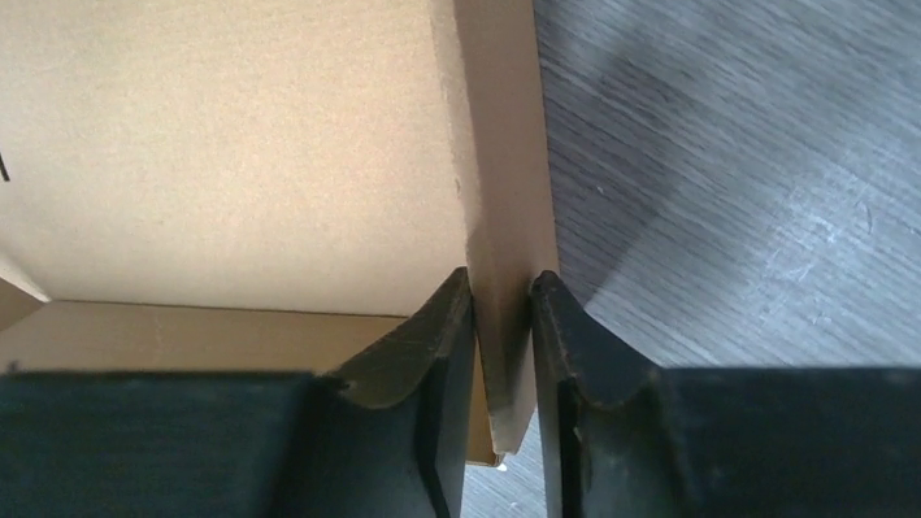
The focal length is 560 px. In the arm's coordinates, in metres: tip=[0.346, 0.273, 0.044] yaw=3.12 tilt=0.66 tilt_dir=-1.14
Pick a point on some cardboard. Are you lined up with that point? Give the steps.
Cardboard: at (253, 62)
Spot straight below the gripper: (535, 242)
Offset right in the image ≈ -0.095 m
Offset up in the image ≈ 0.055 m
Image right, in the arm's axes = (cos(yaw), sin(yaw)) = (cos(3.12), sin(3.12)) = (-1.000, 0.022)
Image up, in the arm's axes = (-sin(yaw), cos(yaw)) = (-0.022, -1.000)
Move = offset right × image right + offset up × image up = -0.095 × (-1.000, 0.022) + 0.055 × (-0.022, -1.000) = (0.094, -0.057) m
New position = tip + move = (0.346, 0.273) + (0.094, -0.057) = (0.440, 0.216) m
Length of the move = √(0.094² + (-0.057)²) = 0.110 m
Lined up (within 0.02 m)? 0.110 ≥ 0.02, so no
